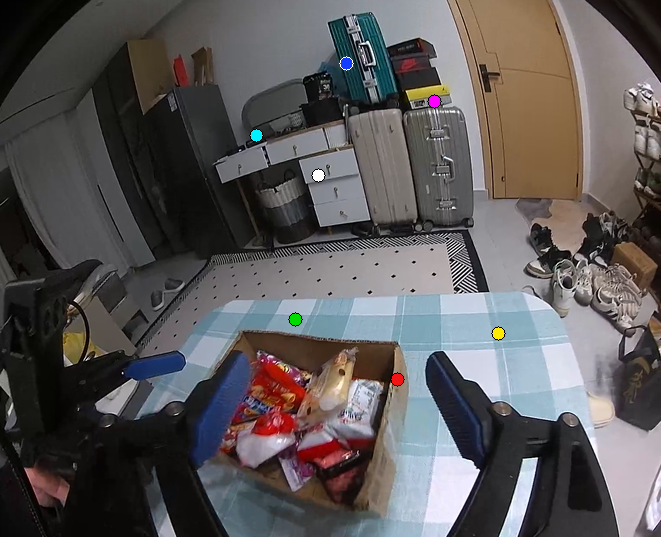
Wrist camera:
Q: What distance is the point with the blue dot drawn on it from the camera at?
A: 140.2 centimetres
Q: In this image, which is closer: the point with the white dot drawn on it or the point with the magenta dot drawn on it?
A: the point with the magenta dot drawn on it
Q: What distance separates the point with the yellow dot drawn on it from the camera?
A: 35.6 centimetres
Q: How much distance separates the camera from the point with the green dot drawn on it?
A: 52.2 centimetres
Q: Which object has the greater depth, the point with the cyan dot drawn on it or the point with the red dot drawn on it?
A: the point with the cyan dot drawn on it
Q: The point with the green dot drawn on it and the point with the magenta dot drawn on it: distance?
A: 174.2 centimetres
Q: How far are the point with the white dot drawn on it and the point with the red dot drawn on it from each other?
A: 181.7 centimetres
